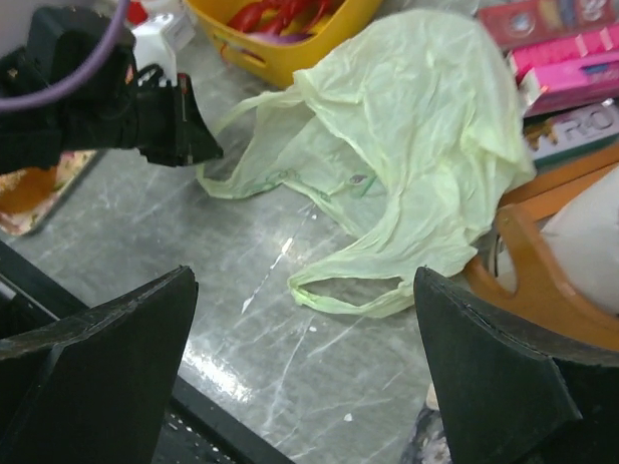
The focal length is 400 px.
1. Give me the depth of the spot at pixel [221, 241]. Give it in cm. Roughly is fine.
Measured from the camera, the spot at pixel [221, 241] is 52 cm away.
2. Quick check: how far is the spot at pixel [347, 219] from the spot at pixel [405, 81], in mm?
Between the spot at pixel [347, 219] and the spot at pixel [405, 81], the distance is 181 mm.
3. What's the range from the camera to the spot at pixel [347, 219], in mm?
In camera coordinates, the spot at pixel [347, 219] has a depth of 512 mm.
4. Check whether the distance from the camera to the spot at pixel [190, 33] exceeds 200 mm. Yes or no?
Yes.
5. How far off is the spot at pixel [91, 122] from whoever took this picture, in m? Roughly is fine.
The range from the camera to the spot at pixel [91, 122] is 0.35 m.
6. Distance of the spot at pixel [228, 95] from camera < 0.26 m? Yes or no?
No.
